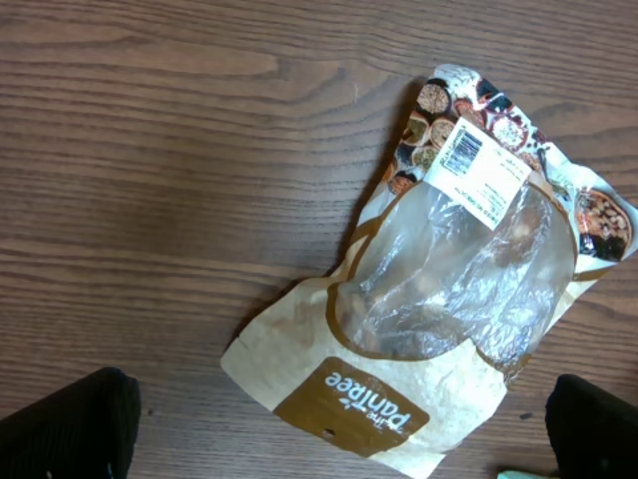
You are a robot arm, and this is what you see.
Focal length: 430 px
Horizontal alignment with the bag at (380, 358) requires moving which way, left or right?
right
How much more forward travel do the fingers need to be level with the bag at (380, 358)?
10.2 centimeters
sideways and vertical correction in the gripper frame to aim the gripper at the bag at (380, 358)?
2.2 centimeters right, 7.9 centimeters down
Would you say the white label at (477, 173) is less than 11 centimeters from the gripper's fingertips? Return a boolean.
false
